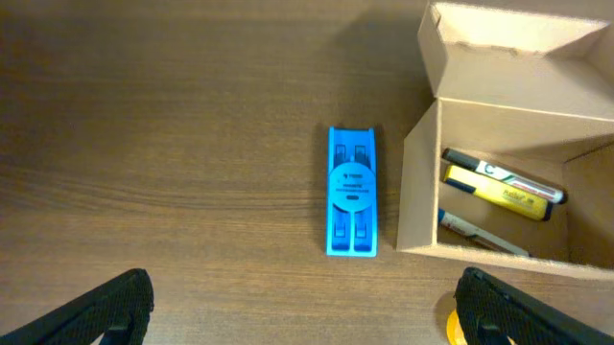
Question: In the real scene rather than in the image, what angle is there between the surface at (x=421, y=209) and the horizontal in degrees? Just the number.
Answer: 89

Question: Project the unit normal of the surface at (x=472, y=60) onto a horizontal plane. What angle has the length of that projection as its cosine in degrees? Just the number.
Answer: 63

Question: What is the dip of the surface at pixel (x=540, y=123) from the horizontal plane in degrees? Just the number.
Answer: 89

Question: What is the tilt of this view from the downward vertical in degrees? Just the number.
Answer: 17

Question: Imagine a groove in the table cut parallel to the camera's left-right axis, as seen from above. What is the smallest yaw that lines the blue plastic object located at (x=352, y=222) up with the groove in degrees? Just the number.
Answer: 88

